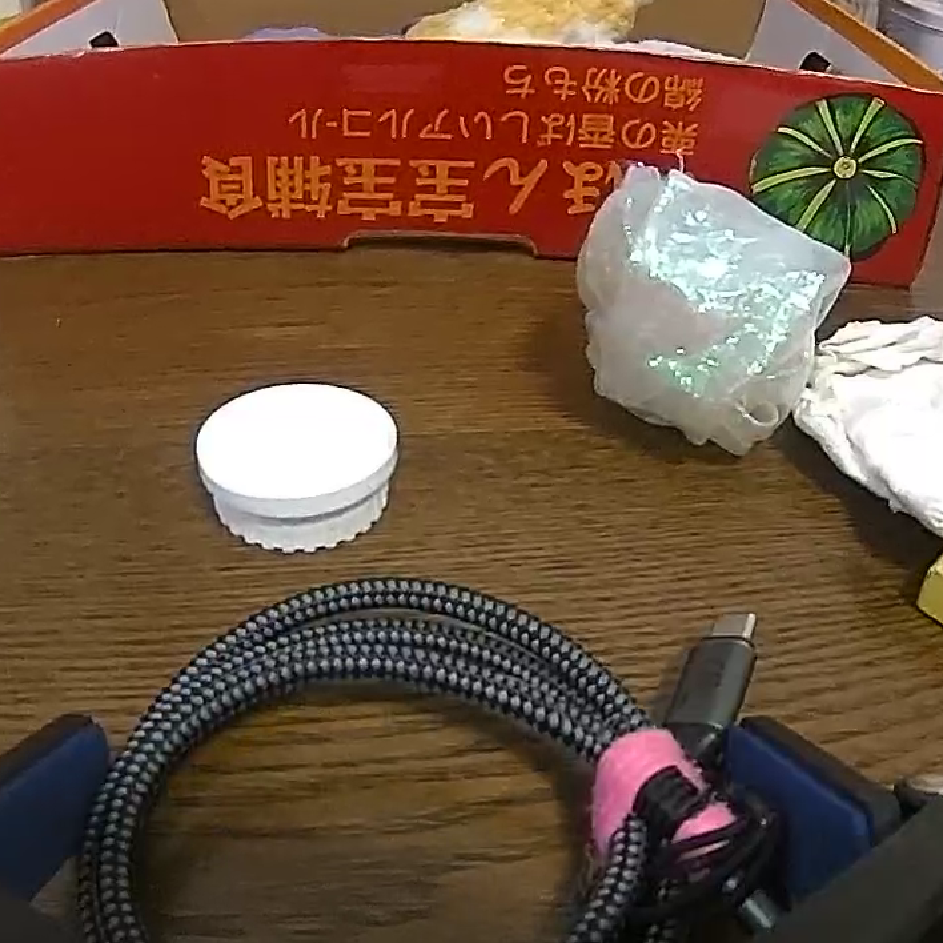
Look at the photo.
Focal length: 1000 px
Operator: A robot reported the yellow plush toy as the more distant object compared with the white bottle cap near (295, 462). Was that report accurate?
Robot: yes
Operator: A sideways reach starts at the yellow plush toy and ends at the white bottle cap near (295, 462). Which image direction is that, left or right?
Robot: left
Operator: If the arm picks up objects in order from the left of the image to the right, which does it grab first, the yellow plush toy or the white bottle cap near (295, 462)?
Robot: the white bottle cap
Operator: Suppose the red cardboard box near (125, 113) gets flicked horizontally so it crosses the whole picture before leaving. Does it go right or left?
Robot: right
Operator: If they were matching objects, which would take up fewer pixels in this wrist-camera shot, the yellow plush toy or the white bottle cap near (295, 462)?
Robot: the yellow plush toy
